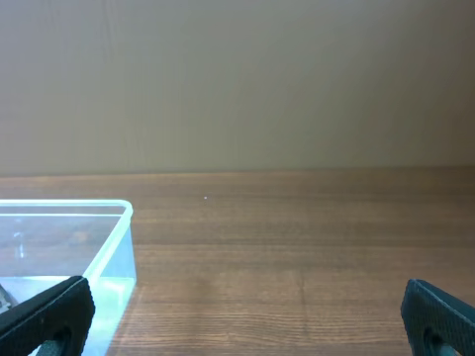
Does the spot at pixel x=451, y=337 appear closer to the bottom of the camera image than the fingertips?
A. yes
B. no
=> A.
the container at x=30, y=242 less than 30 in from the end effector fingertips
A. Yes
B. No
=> A.
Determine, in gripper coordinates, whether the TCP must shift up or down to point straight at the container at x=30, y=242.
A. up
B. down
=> B.
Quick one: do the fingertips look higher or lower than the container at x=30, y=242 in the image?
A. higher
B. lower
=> B.
